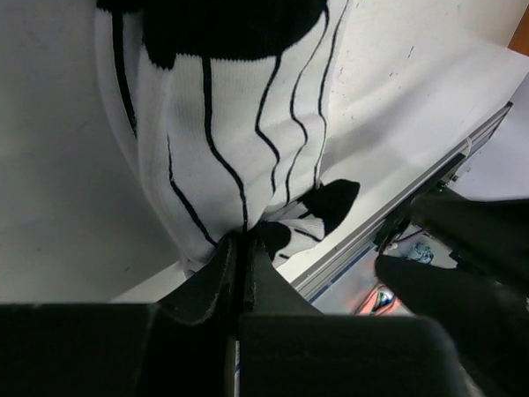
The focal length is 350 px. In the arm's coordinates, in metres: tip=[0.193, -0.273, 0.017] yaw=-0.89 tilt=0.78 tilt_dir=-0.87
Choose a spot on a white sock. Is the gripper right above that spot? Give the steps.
White sock: pixel (234, 138)
Spot straight below the gripper: (227, 226)
Error right in the image: about -0.004 m
Error up in the image: about 0.061 m
Image right, in the arm's axes = (cos(yaw), sin(yaw)) = (cos(-0.89), sin(-0.89)) = (0.629, -0.777)
Image up, in the arm's axes = (-sin(yaw), cos(yaw)) = (0.777, 0.629)
Move = error right * image right + error up * image up = -0.004 * (0.629, -0.777) + 0.061 * (0.777, 0.629) = (0.045, 0.041) m
New position = tip + move = (0.193, -0.273) + (0.045, 0.041) = (0.238, -0.232) m
Length of the move = sqrt(0.045^2 + 0.041^2) = 0.061 m
Lined up (within 0.02 m)? 0.061 >= 0.02, so no
